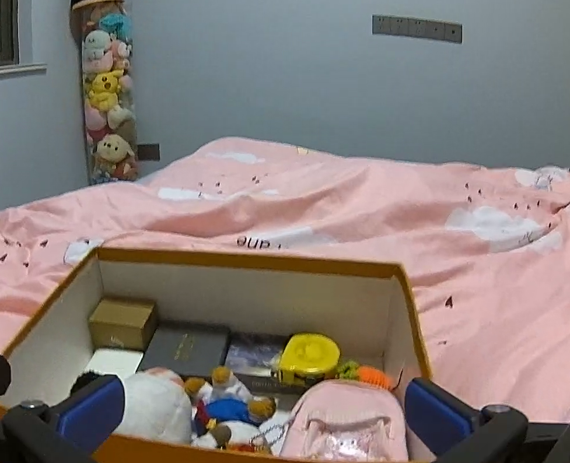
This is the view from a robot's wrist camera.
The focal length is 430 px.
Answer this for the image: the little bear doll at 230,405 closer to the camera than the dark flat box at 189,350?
yes
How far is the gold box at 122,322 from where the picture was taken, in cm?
Maybe 37.2 cm.
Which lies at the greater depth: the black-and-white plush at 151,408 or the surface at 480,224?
The surface at 480,224 is deeper.
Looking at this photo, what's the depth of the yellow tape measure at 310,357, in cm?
Roughly 36.0 cm.
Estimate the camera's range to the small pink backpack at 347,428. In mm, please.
The depth is 273 mm.
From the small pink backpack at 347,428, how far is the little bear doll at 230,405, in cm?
Approximately 8.9 cm.
